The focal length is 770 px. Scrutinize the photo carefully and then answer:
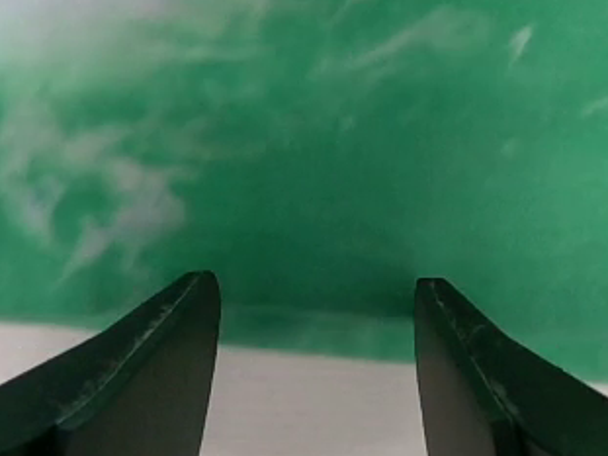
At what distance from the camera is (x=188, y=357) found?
0.130m

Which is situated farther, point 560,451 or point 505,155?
point 505,155

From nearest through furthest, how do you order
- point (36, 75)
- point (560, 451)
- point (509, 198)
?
point (560, 451), point (36, 75), point (509, 198)

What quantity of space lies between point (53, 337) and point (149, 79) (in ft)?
0.202

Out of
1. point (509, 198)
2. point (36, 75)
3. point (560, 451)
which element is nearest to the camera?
point (560, 451)

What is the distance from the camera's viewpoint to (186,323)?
0.418 ft

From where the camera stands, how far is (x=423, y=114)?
0.512 feet

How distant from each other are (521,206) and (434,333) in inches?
2.31

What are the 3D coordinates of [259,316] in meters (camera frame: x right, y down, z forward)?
(-0.010, 0.019, 0.171)

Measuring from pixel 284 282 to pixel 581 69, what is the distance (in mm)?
78

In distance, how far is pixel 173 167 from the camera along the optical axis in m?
0.155

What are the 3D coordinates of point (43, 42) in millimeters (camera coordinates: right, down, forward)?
(-48, -35, 143)

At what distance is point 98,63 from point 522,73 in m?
0.084

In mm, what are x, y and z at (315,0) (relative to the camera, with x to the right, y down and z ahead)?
(2, -44, 145)

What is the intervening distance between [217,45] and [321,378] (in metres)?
0.082

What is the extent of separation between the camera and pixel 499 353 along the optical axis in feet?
0.330

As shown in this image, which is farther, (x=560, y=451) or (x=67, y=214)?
(x=67, y=214)

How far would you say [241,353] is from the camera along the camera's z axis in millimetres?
176

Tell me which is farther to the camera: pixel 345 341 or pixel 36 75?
pixel 345 341

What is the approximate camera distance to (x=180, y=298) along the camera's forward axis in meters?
0.130

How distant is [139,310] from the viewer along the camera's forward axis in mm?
123

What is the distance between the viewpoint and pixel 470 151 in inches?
6.32

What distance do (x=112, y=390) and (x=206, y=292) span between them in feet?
0.183
